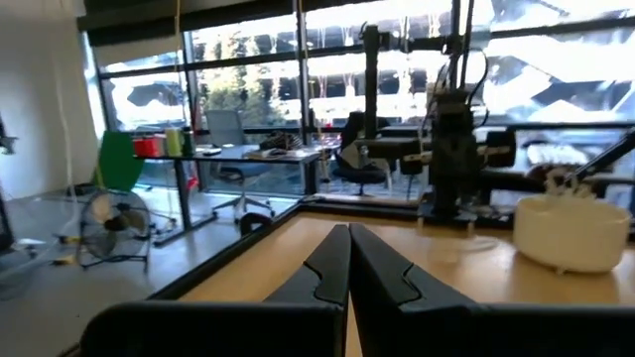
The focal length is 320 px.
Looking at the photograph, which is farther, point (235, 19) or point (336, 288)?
point (235, 19)

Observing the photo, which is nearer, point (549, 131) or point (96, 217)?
point (96, 217)

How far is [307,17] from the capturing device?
10.644ft

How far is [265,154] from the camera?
2.394 meters

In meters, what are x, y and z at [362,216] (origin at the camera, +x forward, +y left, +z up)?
(0.809, -0.105, -0.087)

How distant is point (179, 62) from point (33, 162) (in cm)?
208.3

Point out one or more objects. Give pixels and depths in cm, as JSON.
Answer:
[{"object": "dish", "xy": [573, 233], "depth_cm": 47.1}]

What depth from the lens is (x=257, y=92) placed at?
3635mm

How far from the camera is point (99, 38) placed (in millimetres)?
4017

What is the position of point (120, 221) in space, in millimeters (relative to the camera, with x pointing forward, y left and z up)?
(2555, 1602, -316)

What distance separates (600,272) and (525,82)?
108.93 inches

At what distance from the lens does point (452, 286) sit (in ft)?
1.597

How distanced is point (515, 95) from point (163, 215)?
365.5 centimetres

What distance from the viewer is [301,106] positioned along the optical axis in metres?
3.515

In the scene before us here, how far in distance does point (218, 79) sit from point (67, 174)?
7.605 feet

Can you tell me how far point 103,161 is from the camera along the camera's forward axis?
2922 mm

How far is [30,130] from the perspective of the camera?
372.6 cm

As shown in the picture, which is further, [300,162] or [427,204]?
[300,162]
